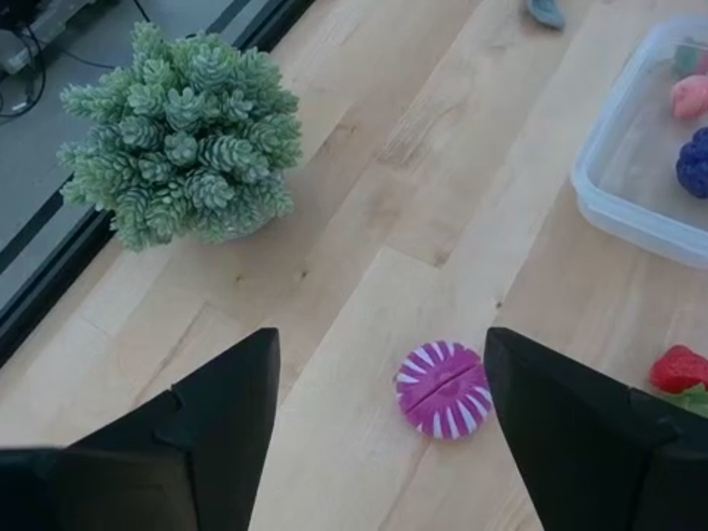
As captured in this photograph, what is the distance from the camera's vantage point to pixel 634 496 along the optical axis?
2.42 inches

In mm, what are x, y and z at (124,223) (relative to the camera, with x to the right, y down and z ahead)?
(-137, -25, 280)

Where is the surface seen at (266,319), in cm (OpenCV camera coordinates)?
(-6.2, 3.8, 33.7)

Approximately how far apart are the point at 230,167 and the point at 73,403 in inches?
8.25

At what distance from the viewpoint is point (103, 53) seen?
6.568 ft

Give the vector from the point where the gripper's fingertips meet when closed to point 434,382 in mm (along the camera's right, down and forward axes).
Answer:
(37, 45, 154)

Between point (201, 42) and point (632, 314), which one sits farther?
point (632, 314)

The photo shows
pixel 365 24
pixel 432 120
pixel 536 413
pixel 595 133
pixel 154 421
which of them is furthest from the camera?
pixel 365 24

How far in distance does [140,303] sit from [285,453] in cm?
16.2

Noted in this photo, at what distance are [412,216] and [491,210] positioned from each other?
0.057 meters

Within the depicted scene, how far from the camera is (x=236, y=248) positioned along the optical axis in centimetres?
36.7

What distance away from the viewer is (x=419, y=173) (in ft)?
1.226

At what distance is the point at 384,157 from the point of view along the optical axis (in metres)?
0.385

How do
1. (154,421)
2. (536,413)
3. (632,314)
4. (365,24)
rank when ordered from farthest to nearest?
(365,24) > (632,314) > (536,413) > (154,421)

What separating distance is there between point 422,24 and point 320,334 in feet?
1.022

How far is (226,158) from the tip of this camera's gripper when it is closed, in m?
0.193

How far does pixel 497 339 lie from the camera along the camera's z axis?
0.101 metres

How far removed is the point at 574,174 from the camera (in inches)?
12.77

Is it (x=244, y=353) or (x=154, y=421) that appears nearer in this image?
(x=154, y=421)

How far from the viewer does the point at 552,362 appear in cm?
8.7

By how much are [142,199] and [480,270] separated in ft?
0.722

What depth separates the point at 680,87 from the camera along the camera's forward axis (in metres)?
0.347

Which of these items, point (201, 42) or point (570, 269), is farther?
point (570, 269)

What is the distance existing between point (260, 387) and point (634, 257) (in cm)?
31.0

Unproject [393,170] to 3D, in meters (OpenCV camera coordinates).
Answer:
(0.030, -0.075, 0.379)

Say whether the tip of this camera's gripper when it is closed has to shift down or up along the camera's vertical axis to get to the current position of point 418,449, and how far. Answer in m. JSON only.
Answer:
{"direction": "down", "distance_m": 0.090}

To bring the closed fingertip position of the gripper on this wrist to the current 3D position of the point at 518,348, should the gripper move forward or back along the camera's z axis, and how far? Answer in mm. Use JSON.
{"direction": "back", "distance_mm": 17}
